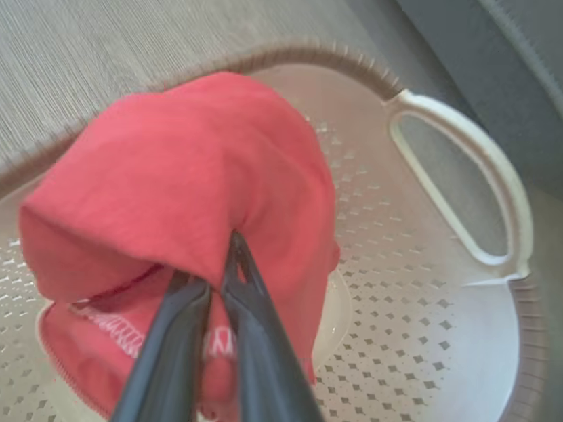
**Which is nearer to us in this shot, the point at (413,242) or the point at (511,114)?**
the point at (413,242)

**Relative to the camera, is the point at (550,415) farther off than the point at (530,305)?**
yes

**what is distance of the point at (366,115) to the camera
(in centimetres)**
19.4 centimeters

